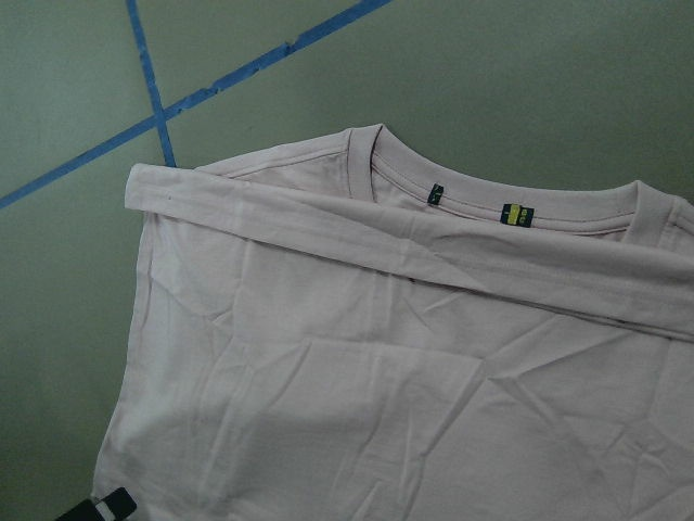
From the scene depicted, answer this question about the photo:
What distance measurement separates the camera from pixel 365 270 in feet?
1.111

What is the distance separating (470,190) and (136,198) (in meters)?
0.259

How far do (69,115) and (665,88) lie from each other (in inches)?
18.06

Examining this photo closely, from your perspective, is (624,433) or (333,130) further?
(333,130)

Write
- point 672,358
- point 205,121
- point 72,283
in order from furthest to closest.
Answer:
point 72,283 → point 205,121 → point 672,358

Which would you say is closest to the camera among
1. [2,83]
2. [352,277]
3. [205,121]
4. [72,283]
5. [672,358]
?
[672,358]

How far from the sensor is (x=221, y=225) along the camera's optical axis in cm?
37.8

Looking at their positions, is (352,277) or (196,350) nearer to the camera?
(352,277)

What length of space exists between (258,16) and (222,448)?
1.059ft

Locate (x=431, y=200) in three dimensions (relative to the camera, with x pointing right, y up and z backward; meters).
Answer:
(0.052, 0.037, -0.315)

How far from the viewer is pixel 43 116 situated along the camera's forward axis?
46.4 centimetres

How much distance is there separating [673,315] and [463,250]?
11.5 cm

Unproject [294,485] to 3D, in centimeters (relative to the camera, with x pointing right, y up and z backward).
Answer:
(-3.8, -16.2, -35.7)

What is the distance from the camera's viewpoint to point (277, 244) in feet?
1.178

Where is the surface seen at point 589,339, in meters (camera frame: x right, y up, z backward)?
(0.136, -0.045, -0.283)

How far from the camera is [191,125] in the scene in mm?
393

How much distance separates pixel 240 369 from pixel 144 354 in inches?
3.79

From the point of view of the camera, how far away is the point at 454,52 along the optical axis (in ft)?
1.014

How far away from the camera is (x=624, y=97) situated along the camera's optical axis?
273 mm

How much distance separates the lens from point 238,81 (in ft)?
1.225

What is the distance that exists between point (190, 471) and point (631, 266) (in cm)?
34.3

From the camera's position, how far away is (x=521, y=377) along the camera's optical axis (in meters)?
0.295
